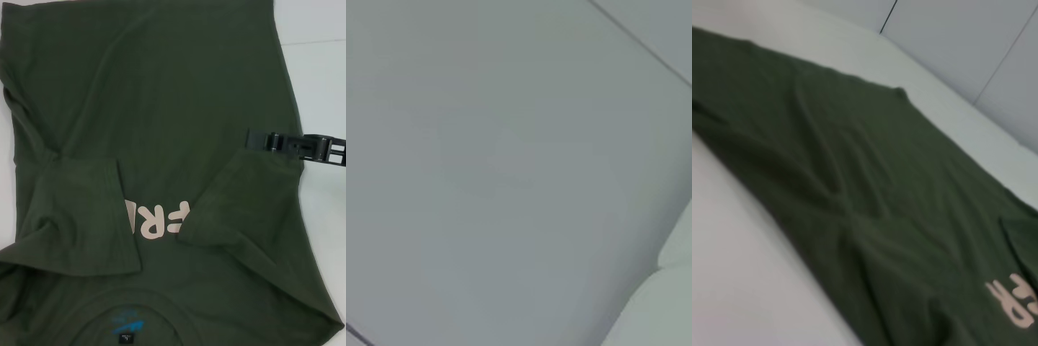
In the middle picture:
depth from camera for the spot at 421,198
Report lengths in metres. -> The camera is 0.951 m from the spot at 421,198.
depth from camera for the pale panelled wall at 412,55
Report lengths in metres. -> The camera is 0.965 m from the pale panelled wall at 412,55.
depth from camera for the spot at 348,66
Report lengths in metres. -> The camera is 0.948 m from the spot at 348,66.
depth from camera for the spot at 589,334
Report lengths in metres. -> The camera is 0.975 m from the spot at 589,334.
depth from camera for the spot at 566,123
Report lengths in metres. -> The camera is 0.997 m from the spot at 566,123.
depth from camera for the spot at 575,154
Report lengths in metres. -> The camera is 0.996 m from the spot at 575,154.
